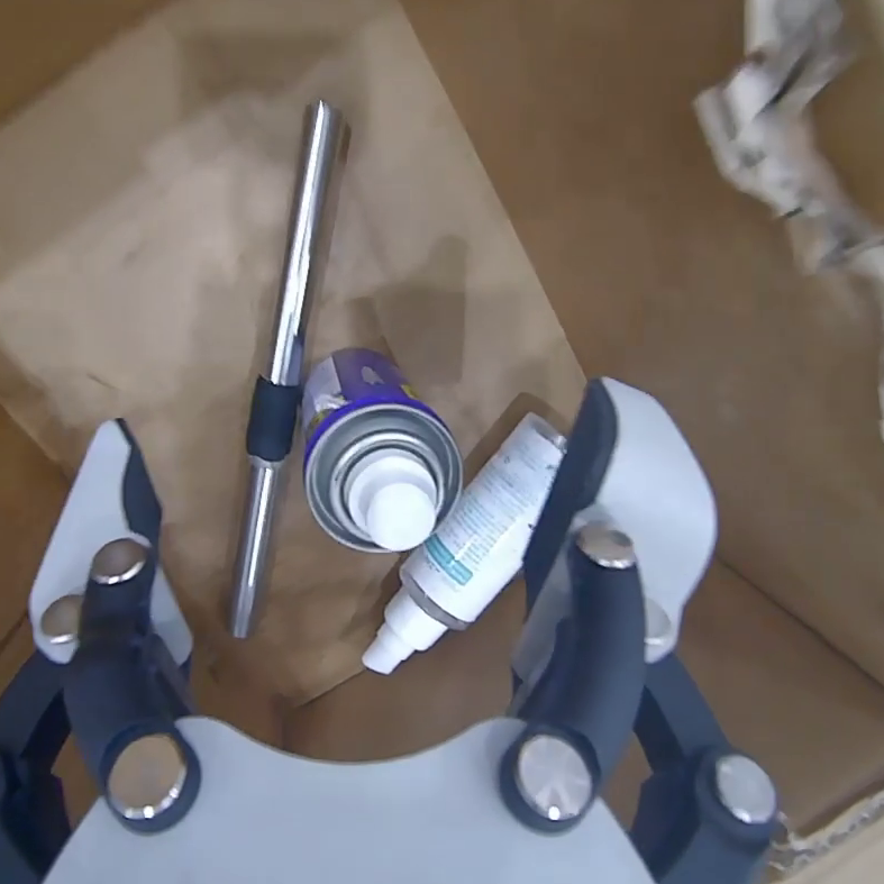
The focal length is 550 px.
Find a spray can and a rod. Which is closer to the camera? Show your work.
Spray can: pixel (379, 462), depth ~ 14.0 cm
Rod: pixel (325, 128), depth ~ 19.1 cm
Compare the depths: 14.0 < 19.1
Closer: spray can
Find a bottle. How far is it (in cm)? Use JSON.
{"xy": [474, 553], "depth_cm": 22.6}
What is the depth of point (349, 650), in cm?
27.1
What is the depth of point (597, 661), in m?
0.065
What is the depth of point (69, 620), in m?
0.077
